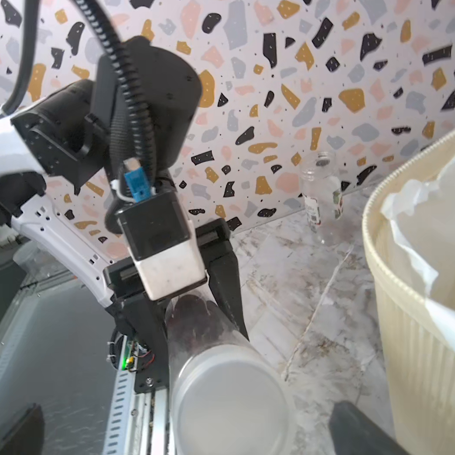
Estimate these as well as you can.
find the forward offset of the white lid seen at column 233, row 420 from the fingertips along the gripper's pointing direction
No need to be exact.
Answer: It's 2cm.
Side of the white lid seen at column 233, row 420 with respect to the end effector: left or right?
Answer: Right for the white lid seen at column 233, row 420.
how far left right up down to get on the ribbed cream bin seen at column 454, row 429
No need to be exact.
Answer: Needs 16cm right and 9cm down to point at the ribbed cream bin seen at column 454, row 429.
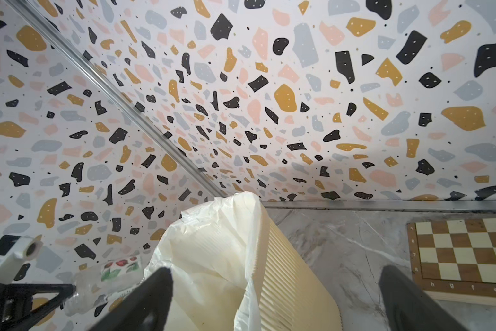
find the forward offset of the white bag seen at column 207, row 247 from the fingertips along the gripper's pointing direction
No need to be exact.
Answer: It's 24cm.
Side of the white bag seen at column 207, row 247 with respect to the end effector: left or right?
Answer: Left for the white bag seen at column 207, row 247.
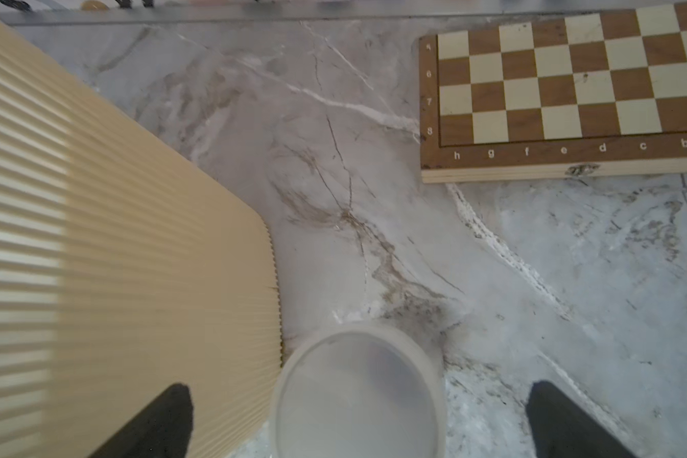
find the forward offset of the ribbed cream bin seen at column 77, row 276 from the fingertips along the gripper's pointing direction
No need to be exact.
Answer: It's 3cm.
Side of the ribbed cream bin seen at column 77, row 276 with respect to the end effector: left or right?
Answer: Left for the ribbed cream bin seen at column 77, row 276.
